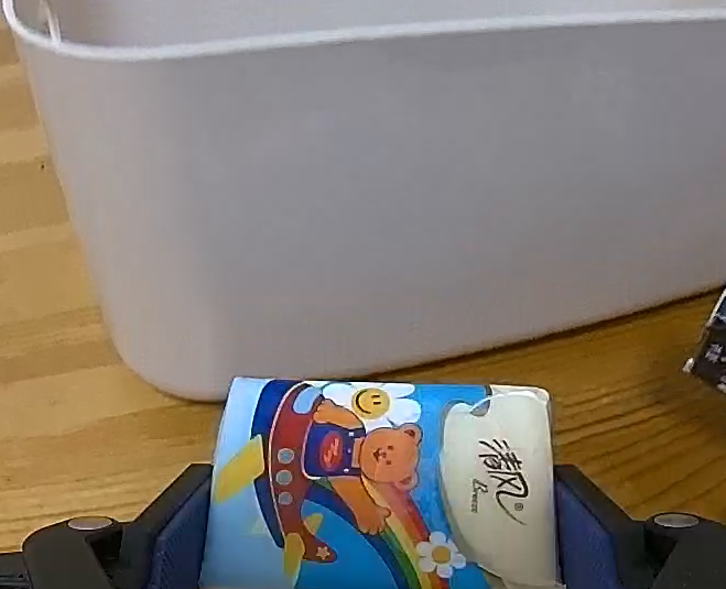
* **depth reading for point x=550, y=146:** 0.18 m
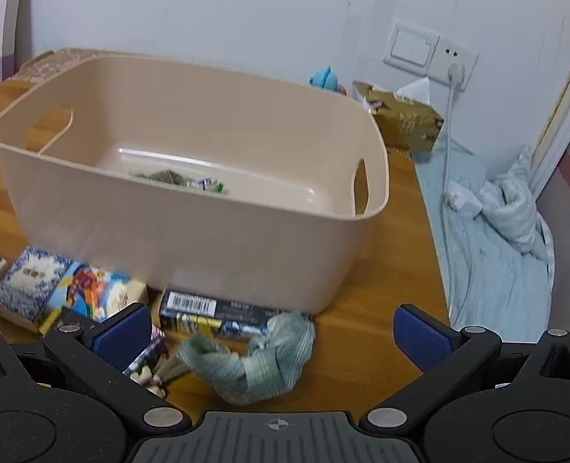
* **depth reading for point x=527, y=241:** 0.54 m
